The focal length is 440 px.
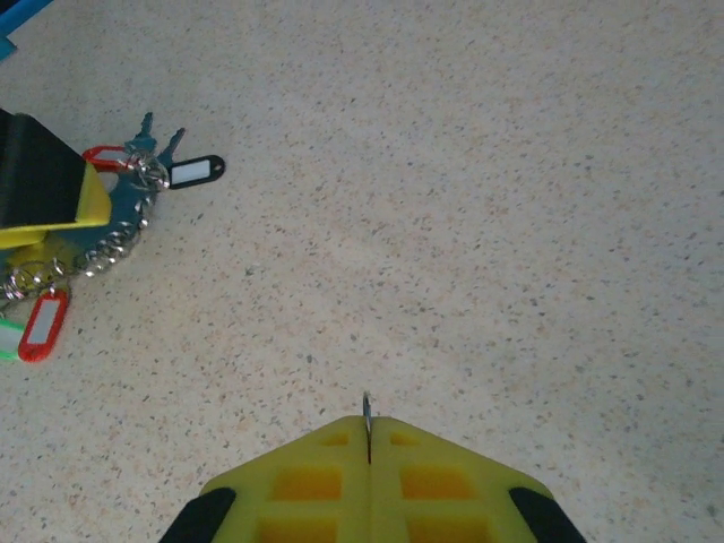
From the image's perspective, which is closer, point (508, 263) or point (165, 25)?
point (508, 263)

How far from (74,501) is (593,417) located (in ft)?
0.868

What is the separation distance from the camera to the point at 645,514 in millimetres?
183

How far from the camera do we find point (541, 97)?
0.986 feet

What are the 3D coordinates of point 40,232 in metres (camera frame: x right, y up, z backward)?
(-0.231, 0.031, -0.313)

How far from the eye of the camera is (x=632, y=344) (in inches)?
8.47

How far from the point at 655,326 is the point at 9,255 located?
0.417 metres

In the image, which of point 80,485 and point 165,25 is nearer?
point 80,485

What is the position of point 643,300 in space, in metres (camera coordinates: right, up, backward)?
(0.143, -0.012, -0.224)

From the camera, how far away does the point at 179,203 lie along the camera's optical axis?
316 mm

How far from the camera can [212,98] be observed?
14.41 inches

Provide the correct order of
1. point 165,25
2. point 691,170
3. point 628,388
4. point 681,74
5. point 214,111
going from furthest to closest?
1. point 165,25
2. point 214,111
3. point 681,74
4. point 691,170
5. point 628,388

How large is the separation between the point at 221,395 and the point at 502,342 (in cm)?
15.3

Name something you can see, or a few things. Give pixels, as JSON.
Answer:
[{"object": "key", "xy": [367, 405]}]

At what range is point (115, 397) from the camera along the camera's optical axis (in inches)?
9.97

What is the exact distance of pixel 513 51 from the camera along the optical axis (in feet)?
1.074

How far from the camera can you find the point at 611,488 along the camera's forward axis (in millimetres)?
189

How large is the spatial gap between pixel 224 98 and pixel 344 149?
0.417ft
